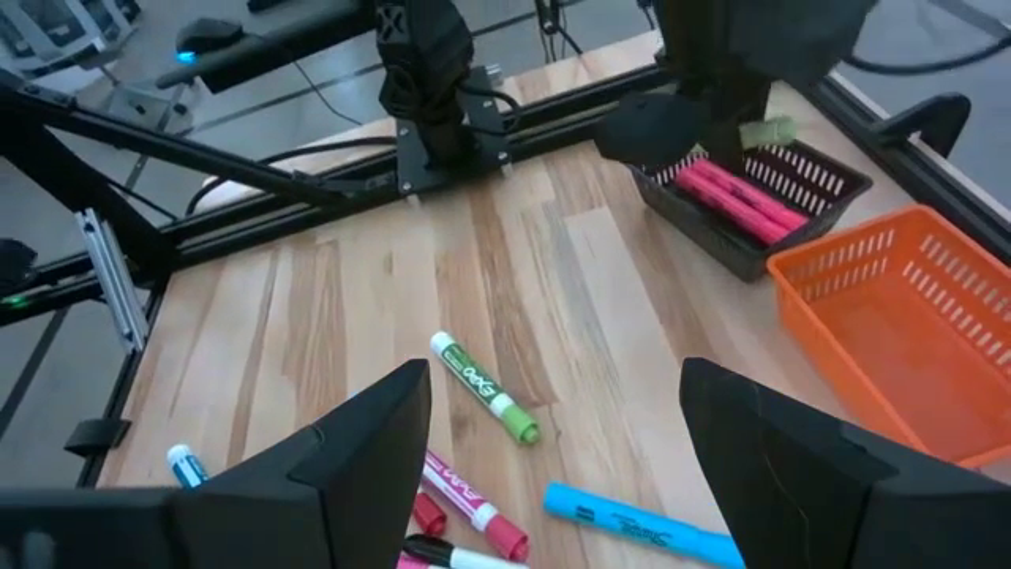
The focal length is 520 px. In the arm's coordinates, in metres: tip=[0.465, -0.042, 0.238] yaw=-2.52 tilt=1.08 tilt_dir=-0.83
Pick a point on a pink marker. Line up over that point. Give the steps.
Pink marker: pixel (507, 538)
Where the gripper would land: below the picture
Error right in the picture: about -0.063 m
Error up in the picture: about 0.030 m
Picture right, in the arm's axes = (cos(yaw), sin(yaw)) = (cos(-2.52), sin(-2.52)) = (-0.813, -0.582)
Picture up, in the arm's axes = (-sin(yaw), cos(yaw)) = (0.582, -0.813)
Move = error right * picture right + error up * picture up = -0.063 * (-0.813, -0.582) + 0.030 * (0.582, -0.813) = (0.069, 0.012) m
Target = tip + move = (0.465, -0.042) + (0.069, 0.012) = (0.534, -0.030) m
Distance to move = sqrt(0.069^2 + 0.012^2) = 0.070 m
Lined up already (within 0.02 m)? 0.070 >= 0.02, so no
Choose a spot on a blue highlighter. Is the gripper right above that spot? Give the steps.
Blue highlighter: pixel (591, 511)
Where the gripper would land: below the picture
Error right in the picture: about -0.010 m
Error up in the picture: about 0.041 m
Picture right, in the arm's axes = (cos(yaw), sin(yaw)) = (cos(-2.52), sin(-2.52)) = (-0.813, -0.582)
Picture up, in the arm's axes = (-sin(yaw), cos(yaw)) = (0.582, -0.813)
Move = error right * picture right + error up * picture up = -0.010 * (-0.813, -0.582) + 0.041 * (0.582, -0.813) = (0.032, -0.028) m
Target = tip + move = (0.465, -0.042) + (0.032, -0.028) = (0.497, -0.070) m
Distance to move = sqrt(0.032^2 + (-0.028)^2) = 0.043 m
Lined up (within 0.02 m)? 0.043 >= 0.02, so no
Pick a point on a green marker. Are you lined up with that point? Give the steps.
Green marker: pixel (522, 425)
Where the gripper would land: below the picture
Error right in the picture: about -0.052 m
Error up in the picture: about 0.101 m
Picture right, in the arm's axes = (cos(yaw), sin(yaw)) = (cos(-2.52), sin(-2.52)) = (-0.813, -0.582)
Picture up, in the arm's axes = (-sin(yaw), cos(yaw)) = (0.582, -0.813)
Move = error right * picture right + error up * picture up = -0.052 * (-0.813, -0.582) + 0.101 * (0.582, -0.813) = (0.101, -0.052) m
Target = tip + move = (0.465, -0.042) + (0.101, -0.052) = (0.566, -0.094) m
Distance to move = sqrt(0.101^2 + (-0.052)^2) = 0.114 m
Lined up (within 0.02 m)? 0.114 >= 0.02, so no
